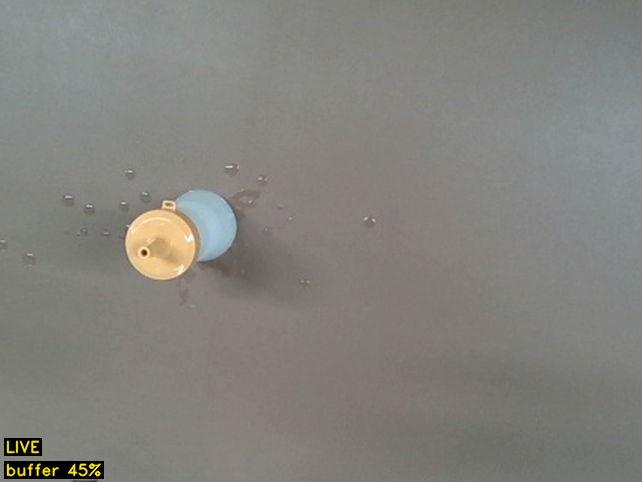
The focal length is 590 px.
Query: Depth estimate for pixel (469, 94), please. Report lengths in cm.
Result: 58.0
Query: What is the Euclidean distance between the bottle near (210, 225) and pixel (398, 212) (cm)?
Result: 19.7
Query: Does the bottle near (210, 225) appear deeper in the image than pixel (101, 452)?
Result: no
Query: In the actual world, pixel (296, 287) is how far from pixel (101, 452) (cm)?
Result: 28.5
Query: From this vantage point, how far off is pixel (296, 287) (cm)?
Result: 60.2
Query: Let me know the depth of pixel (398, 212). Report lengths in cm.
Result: 59.3
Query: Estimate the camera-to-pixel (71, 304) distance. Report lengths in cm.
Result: 60.4
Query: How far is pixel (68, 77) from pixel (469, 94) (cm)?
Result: 38.9
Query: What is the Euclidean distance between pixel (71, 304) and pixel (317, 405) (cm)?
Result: 28.1
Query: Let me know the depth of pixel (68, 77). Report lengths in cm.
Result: 57.6
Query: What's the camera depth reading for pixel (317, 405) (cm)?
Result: 61.8
